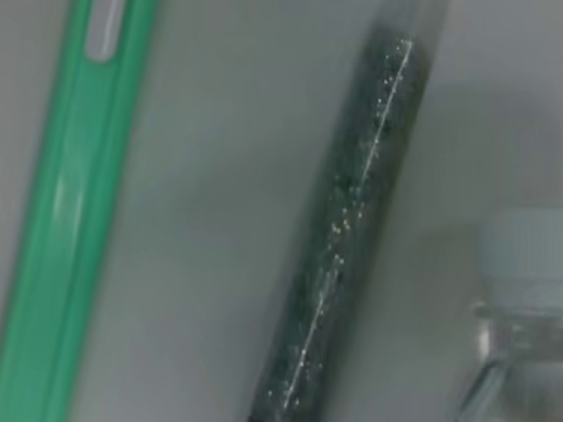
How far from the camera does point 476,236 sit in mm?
188

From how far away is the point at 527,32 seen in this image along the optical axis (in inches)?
7.47

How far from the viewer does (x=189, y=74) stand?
0.614 ft

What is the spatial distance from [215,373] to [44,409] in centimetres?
3.4

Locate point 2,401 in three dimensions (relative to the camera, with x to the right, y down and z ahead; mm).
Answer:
(-54, 37, 182)

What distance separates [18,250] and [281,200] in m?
0.053

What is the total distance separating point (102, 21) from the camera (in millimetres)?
181

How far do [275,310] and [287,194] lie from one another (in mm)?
24

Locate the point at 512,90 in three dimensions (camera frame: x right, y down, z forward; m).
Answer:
(0.049, -0.025, 0.189)

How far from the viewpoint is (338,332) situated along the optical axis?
0.181 meters

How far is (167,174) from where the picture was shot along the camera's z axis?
187 millimetres

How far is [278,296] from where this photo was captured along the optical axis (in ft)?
0.613

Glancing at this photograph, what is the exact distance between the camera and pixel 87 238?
0.598 ft

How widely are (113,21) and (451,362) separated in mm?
97

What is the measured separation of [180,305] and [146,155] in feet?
0.103

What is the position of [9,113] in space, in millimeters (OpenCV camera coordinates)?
(-54, -20, 186)

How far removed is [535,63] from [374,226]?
1.95 inches

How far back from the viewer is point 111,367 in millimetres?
186
